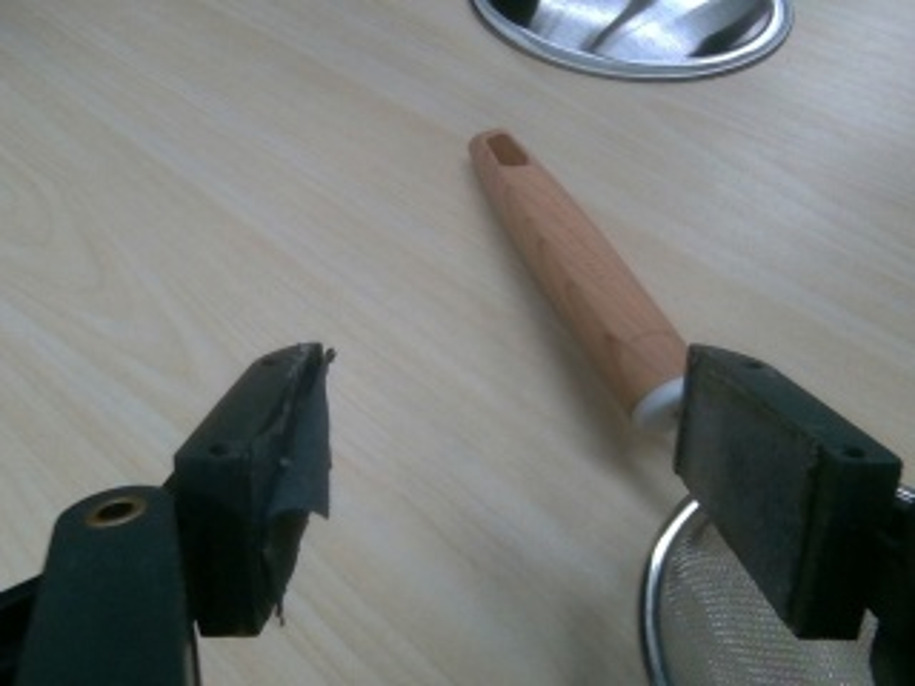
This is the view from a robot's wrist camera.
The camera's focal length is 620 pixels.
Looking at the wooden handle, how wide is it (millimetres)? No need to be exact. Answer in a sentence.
That'd be about 22mm.
